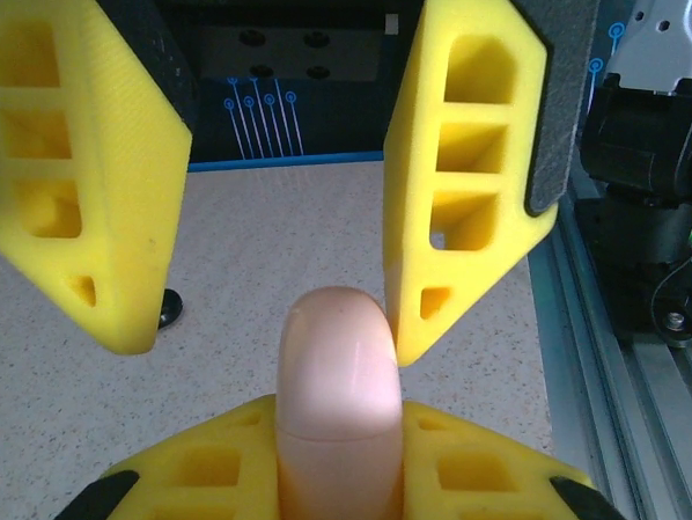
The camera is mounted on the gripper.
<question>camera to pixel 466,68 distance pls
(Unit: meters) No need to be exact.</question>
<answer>0.08</answer>
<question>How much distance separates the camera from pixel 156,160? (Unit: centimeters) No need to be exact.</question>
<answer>9</answer>
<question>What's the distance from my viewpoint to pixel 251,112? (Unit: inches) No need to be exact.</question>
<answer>29</answer>
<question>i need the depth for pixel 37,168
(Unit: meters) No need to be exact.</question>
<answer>0.07</answer>
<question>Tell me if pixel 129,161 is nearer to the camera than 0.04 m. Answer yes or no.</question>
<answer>no</answer>
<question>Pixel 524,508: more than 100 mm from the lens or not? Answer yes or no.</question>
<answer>no</answer>
